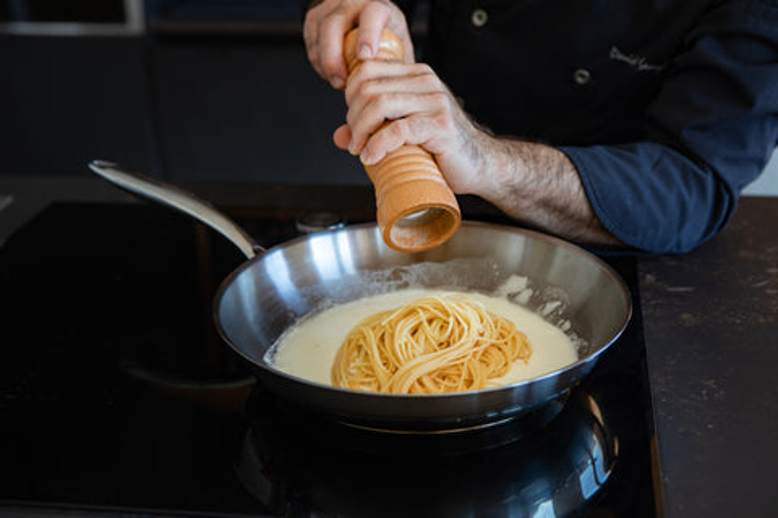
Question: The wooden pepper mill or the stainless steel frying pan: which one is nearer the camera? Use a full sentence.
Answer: Of the wooden pepper mill and the stainless steel frying pan, the camera is closer to the wooden pepper mill.

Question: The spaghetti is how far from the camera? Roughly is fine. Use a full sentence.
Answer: The distance from the camera to the spaghetti is 33 inches.

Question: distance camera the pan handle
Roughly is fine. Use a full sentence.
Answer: The camera is separated from the pan handle by 36 inches.

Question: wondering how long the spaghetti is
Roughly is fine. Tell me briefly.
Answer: In real life, the spaghetti is about 5 inches long.

